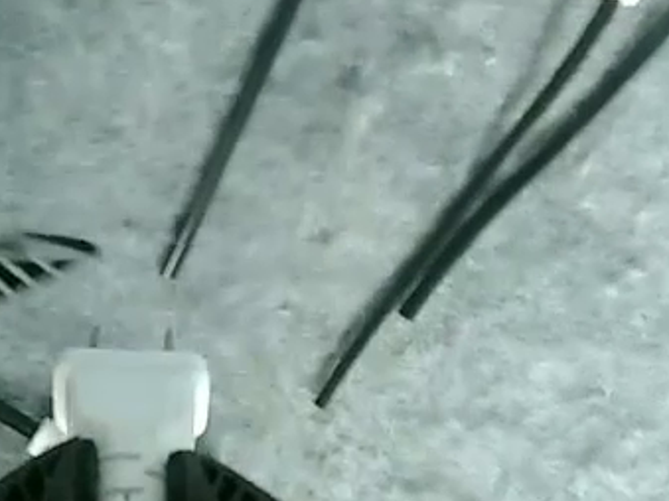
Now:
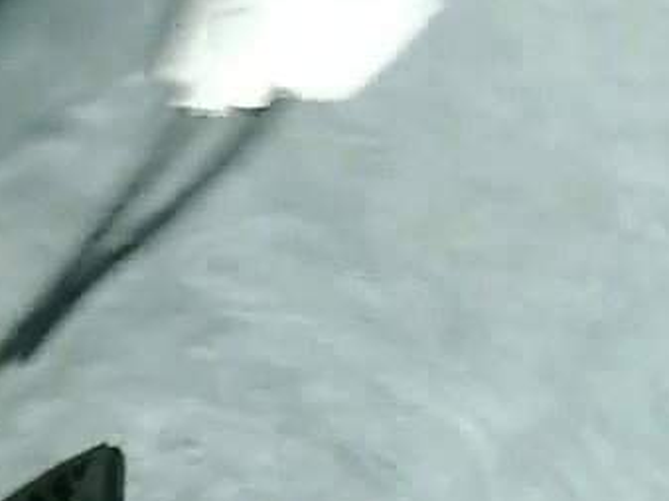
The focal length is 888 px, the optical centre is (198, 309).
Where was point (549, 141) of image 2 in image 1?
out of view
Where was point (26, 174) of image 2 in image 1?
[404, 99]
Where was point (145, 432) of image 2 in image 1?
[539, 382]
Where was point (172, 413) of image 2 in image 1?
[572, 359]
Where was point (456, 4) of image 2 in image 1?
out of view
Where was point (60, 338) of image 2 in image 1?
[443, 282]
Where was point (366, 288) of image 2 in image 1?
out of view
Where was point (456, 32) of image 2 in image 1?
out of view
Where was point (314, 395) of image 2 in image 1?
out of view
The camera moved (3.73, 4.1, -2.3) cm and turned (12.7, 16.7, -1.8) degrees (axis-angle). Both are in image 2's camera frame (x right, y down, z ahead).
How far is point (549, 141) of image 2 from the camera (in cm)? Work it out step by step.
Same point in image 1: out of view, so can't triangulate
Depth by eye ≈ 34.3 cm
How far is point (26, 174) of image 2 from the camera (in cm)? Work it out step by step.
Same point in image 1: (404, 99)
Lens distortion: small
Without the rotation = (404, 99) rotated by (-12.7, -16.7, 1.8) degrees = (142, 306)
Disparity in y = 306 − 174 = 132 px
Pixels from centre = 306 − 309 = -3 px
Depth = (focal length × move down − pixels from centre × move ahead) ÷ disparity = (888 × 4.1 − (-3) × (-2.3)) ÷ 132 = (3640.8 − 6.9) ÷ 132 = 3633.9 ÷ 132 = 27.5 cm
